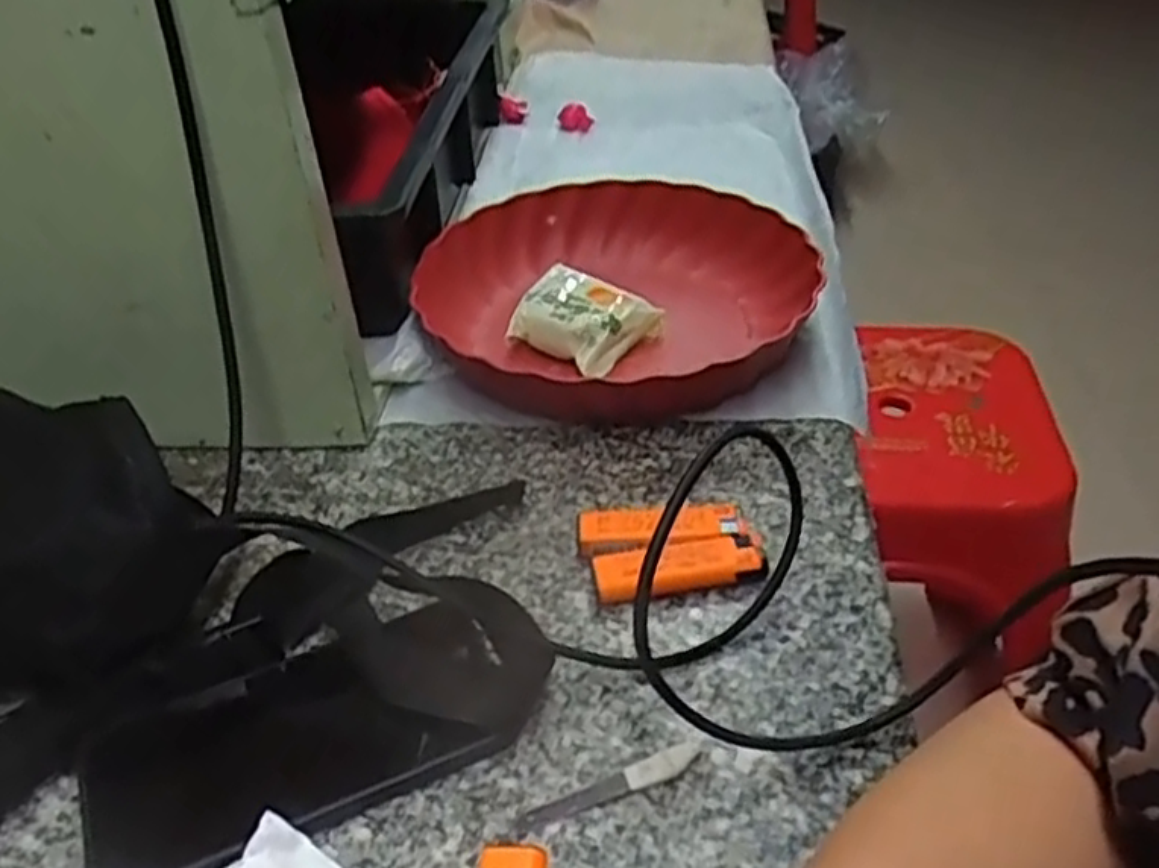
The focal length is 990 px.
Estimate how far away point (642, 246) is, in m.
0.615
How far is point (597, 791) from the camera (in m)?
0.376
